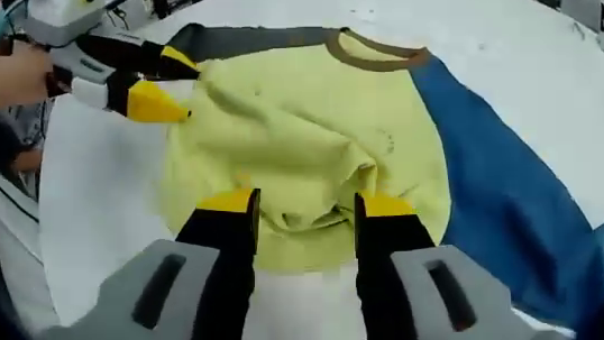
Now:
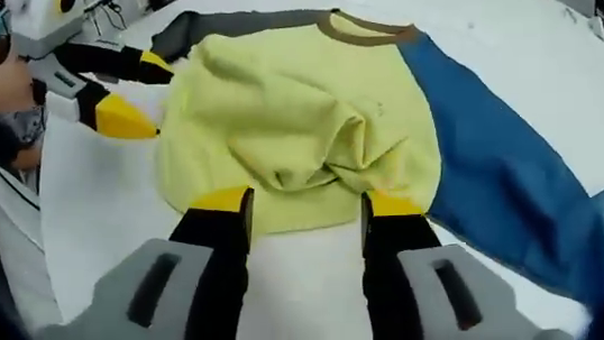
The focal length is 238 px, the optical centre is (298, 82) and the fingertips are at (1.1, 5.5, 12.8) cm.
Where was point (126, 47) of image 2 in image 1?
[146, 42]
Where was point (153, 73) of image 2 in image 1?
[173, 68]
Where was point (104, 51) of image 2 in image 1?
[125, 44]
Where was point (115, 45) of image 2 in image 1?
[135, 39]
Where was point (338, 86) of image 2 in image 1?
[347, 116]
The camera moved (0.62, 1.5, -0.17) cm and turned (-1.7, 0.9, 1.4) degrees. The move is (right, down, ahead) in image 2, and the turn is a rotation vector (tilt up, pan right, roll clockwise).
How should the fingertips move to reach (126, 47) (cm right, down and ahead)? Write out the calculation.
Same point in image 1: (146, 42)
Lens distortion: too large to triangulate
Depth ~ 17.1 cm
Right of the camera ~ -15.4 cm
Down from the camera ~ -3.2 cm
From the fingertips = (right, down, depth) - fingertips = (-15.4, -3.2, 17.1) - (1.1, 5.5, 12.8) = (-16.5, -8.7, 4.3) cm
Is that point where the fingertips would close? no
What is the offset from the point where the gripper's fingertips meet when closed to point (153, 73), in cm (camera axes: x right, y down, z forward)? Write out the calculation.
Same point in image 1: (173, 68)
Lens distortion: too large to triangulate
Depth ~ 18.3 cm
Right of the camera ~ -12.9 cm
Down from the camera ~ -0.8 cm
From the fingertips = (right, down, depth) - fingertips = (-12.9, -0.8, 18.3) - (1.1, 5.5, 12.8) = (-14.0, -6.3, 5.5) cm
Is that point where the fingertips would close? no
